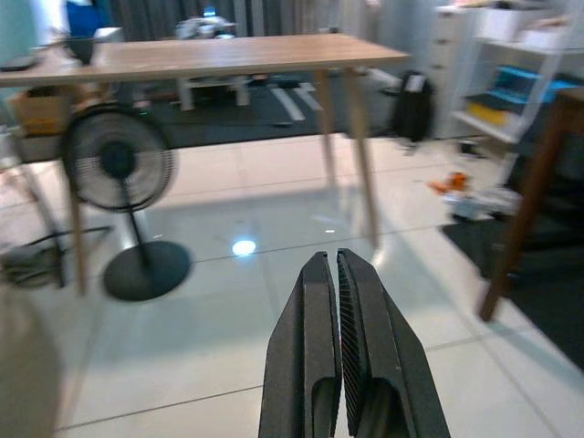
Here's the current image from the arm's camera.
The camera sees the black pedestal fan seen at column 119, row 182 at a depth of 103.5 centimeters.
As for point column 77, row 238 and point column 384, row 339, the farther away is point column 77, row 238.
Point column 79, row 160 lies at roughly 100.7 centimeters from the camera.
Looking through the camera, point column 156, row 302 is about 116.1 centimeters away.
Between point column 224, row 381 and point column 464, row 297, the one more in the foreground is point column 224, row 381.
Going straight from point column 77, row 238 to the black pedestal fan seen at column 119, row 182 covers 25.4 centimeters.
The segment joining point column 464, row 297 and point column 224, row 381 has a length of 74.6 centimeters.
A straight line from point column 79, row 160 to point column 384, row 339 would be 112.2 centimeters long.
